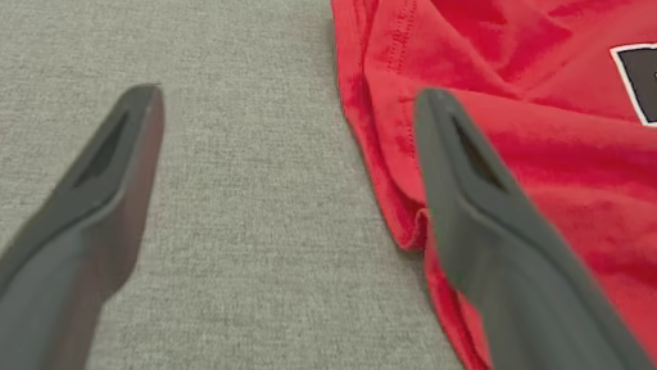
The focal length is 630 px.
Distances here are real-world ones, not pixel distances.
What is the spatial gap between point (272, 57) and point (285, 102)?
3.6 centimetres

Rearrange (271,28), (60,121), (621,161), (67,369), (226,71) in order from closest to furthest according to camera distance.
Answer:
(67,369) < (60,121) < (621,161) < (226,71) < (271,28)

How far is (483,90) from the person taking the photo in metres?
0.287

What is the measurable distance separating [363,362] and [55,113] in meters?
0.150

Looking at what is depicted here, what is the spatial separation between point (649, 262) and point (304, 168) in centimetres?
12.3

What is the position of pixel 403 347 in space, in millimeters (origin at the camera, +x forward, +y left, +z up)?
(206, -22, -49)

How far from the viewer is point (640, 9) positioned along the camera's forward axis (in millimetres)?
351

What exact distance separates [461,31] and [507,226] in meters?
0.258

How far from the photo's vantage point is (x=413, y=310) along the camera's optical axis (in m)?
0.215

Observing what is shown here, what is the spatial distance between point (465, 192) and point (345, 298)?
0.133m

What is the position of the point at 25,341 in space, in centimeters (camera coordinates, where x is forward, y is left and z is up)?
(6.5, 3.1, -1.6)

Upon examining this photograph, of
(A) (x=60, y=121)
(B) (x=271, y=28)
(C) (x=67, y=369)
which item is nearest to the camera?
(C) (x=67, y=369)

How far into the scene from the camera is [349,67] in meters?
0.284

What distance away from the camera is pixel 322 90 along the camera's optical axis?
0.286m

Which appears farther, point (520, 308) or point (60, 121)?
point (60, 121)

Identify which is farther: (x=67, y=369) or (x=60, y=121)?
(x=60, y=121)

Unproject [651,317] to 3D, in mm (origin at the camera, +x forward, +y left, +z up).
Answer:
(229, -107, -43)

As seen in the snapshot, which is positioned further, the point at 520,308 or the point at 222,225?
the point at 222,225

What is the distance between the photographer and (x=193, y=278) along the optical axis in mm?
205

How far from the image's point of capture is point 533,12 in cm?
32.6

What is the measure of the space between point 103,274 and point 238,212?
14.8 centimetres

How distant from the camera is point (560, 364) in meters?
0.069

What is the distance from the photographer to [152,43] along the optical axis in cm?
28.9
